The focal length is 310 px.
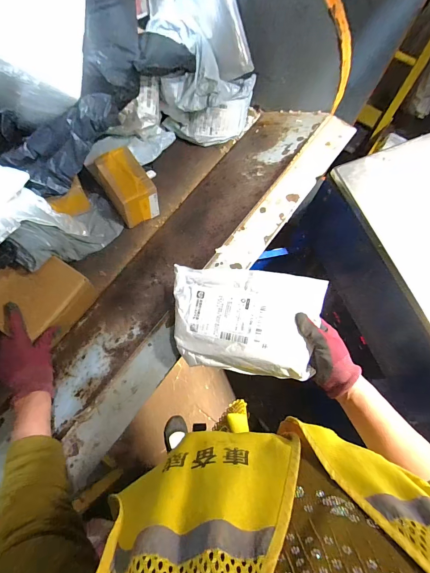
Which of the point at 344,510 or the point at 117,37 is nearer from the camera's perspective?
the point at 344,510

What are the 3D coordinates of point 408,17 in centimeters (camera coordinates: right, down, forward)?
(67.1, -92.8, 120.9)

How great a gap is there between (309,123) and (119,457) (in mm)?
1244

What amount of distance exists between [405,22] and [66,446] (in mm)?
1662

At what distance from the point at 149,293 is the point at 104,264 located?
0.467ft

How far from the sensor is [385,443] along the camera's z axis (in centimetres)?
40.2

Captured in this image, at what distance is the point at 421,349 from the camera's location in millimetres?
567

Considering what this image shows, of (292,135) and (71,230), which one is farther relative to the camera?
(292,135)

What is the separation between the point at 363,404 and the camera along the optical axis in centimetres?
42.2

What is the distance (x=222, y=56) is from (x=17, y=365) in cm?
73.2

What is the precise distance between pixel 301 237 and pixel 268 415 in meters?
0.730

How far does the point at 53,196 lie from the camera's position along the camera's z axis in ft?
1.985

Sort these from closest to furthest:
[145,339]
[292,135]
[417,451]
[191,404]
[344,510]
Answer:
[344,510] < [417,451] < [145,339] < [292,135] < [191,404]

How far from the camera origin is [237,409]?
0.547m

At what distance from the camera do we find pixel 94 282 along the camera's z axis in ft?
2.079

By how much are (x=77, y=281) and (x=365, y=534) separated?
0.521 metres

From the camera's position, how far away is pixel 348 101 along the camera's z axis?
1477 mm

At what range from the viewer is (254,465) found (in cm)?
29.2

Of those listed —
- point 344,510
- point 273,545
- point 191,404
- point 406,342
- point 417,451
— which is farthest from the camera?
point 191,404

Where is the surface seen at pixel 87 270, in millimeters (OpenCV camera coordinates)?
(-271, -30, 640)

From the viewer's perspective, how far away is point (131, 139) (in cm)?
74.7

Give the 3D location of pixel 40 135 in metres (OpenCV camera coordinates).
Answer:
(-0.313, -0.264, 0.564)
